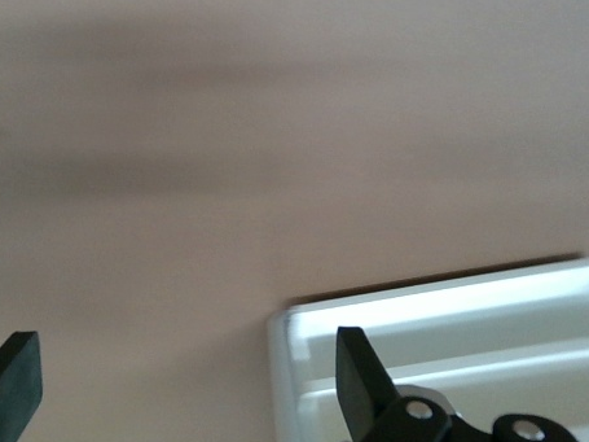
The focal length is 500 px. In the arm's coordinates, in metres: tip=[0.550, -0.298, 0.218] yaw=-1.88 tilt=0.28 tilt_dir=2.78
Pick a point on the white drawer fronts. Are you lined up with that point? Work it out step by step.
White drawer fronts: at (451, 332)
Going straight down, the gripper lands at: (212, 122)
Offset right in the image ≈ 0.194 m
Offset up in the image ≈ -0.176 m
Image right, in the arm's axes = (cos(yaw), sin(yaw)) = (cos(-1.88), sin(-1.88)) = (-0.304, -0.953)
Image up, in the arm's axes = (-sin(yaw), cos(yaw)) = (0.953, -0.304)
Move = offset right × image right + offset up × image up = 0.194 × (-0.304, -0.953) + (-0.176) × (0.953, -0.304) = (-0.227, -0.131) m
New position = tip + move = (0.550, -0.298) + (-0.227, -0.131) = (0.323, -0.429) m
Distance to move = √((-0.227)² + (-0.131)²) = 0.262 m
Lined up (within 0.02 m)? 0.262 ≥ 0.02, so no
